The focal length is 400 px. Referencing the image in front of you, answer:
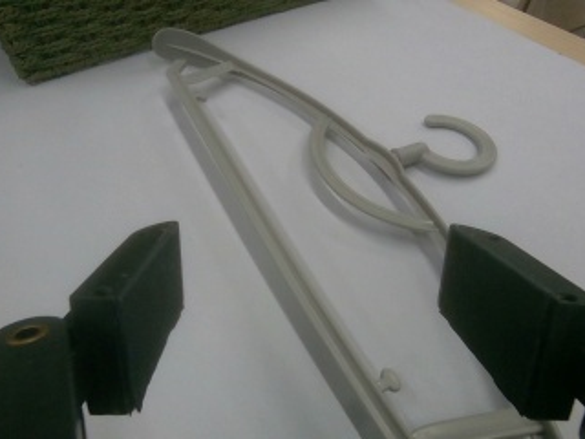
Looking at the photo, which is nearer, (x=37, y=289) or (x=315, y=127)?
(x=37, y=289)

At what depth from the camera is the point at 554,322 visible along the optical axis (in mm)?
69

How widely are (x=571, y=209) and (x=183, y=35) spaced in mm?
320

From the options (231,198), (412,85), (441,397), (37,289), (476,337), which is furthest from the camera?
(412,85)

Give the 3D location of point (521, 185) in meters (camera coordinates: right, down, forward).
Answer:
(0.151, -0.022, 0.268)

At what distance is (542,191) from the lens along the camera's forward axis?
26.5cm

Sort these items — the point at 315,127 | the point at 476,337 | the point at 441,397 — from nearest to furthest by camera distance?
the point at 476,337 < the point at 441,397 < the point at 315,127

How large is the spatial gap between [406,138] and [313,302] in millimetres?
154

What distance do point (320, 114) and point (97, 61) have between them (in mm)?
212

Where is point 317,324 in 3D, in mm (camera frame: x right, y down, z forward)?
(12, 53, 201)

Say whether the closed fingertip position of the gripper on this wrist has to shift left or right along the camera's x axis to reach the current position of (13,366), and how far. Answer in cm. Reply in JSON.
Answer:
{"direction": "left", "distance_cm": 4.4}

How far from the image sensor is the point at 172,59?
0.353 metres

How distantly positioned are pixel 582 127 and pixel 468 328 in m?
0.300

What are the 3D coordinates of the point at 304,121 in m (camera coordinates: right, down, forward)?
(0.009, -0.075, 0.305)

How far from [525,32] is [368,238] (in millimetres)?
365

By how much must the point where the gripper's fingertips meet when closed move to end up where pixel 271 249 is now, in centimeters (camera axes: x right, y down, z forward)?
(-1.6, 1.1, 11.6)

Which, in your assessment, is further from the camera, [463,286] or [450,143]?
[450,143]

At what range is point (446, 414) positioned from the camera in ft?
0.578

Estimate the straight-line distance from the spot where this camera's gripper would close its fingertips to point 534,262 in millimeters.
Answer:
55

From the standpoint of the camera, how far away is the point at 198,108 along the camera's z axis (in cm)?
28.2

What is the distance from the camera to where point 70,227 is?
0.236 meters

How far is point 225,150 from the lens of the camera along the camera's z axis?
27.3cm

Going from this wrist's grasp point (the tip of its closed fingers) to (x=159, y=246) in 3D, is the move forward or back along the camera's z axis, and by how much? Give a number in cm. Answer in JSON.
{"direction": "back", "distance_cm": 2.9}

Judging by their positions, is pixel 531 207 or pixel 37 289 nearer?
pixel 37 289

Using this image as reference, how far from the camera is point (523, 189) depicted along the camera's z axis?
265 mm

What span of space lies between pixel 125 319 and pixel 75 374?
0.011 meters

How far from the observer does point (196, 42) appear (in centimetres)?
33.7
